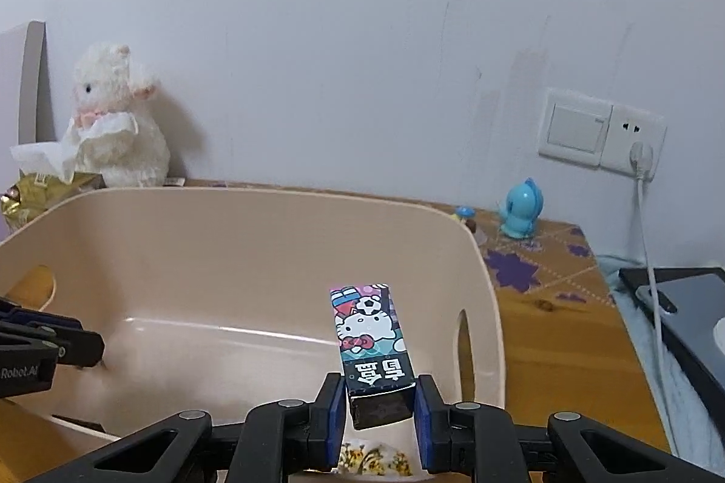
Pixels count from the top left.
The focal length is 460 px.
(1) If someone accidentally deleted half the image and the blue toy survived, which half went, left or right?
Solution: Left
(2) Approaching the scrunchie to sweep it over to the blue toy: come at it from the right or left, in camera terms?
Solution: Left
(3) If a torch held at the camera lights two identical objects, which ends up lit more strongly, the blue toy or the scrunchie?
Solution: The scrunchie
